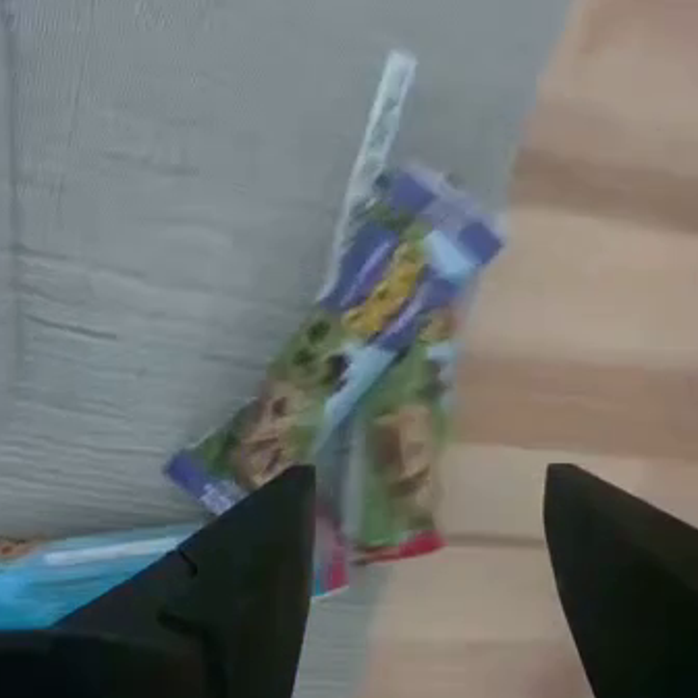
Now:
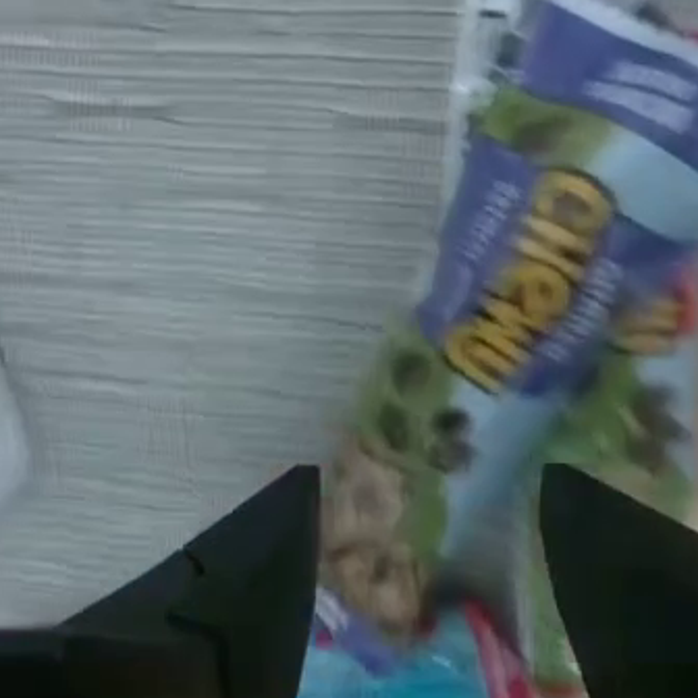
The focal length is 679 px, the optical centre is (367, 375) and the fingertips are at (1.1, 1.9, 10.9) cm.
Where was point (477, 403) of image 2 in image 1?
[352, 352]
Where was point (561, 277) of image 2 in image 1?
[404, 286]
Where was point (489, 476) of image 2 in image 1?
[353, 393]
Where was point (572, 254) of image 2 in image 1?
[406, 280]
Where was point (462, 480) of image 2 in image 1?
[334, 397]
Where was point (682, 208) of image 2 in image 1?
[455, 268]
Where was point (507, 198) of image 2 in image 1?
[385, 246]
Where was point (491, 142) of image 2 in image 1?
[380, 220]
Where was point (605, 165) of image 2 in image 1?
[426, 243]
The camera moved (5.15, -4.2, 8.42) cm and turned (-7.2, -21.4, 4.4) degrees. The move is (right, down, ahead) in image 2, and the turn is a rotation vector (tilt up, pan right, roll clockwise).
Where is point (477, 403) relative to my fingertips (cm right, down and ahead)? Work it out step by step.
Match in image 1: (352, 352)
Lens distortion: small
Without the rotation = (352, 352) rotated by (7.2, 21.4, -4.4) degrees = (612, 251)
Disparity in y = 251 - 403 = -152 px
Pixels from centre = 251 - 375 = -124 px
Depth = (focal length · move down - pixels from centre · move ahead) / disparity = (679 · (-4.2) - (-124) · 8.42) / (-152) = (-2851.8 - (-1044.08)) / (-152) = -1807.72 / (-152) = 11.9 cm
Right of the camera = (x - centre x) · depth / focal length = (477 - 367) · 11.9 / 679 = 1.9 cm
Down from the camera = (y - centre y) · depth / focal length = (403 - 375) · 11.9 / 679 = 0.5 cm
From the fingertips = (right, down, depth) - fingertips = (1.9, 0.5, 11.9) - (1.1, 1.9, 10.9) = (0.8, -1.4, 1.0) cm
Is that point where the fingertips would close? maybe
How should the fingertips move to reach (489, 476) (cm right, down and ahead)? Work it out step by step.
Match in image 1: (353, 393)
Lens distortion: small
Without the rotation = (353, 393) rotated by (7.2, 21.4, -4.4) degrees = (616, 296)
Disparity in y = 296 - 476 = -180 px
Pixels from centre = 296 - 375 = -79 px
Depth = (focal length · move down - pixels from centre · move ahead) / disparity = (679 · (-4.2) - (-79) · 8.42) / (-180) = (-2851.8 - (-665.18)) / (-180) = -2186.62 / (-180) = 12.1 cm
Right of the camera = (x - centre x) · depth / focal length = (489 - 367) · 12.1 / 679 = 2.2 cm
Down from the camera = (y - centre y) · depth / focal length = (476 - 375) · 12.1 / 679 = 1.8 cm
From the fingertips = (right, down, depth) - fingertips = (2.2, 1.8, 12.1) - (1.1, 1.9, 10.9) = (1.1, -0.1, 1.2) cm
Is that point where the fingertips would close? maybe
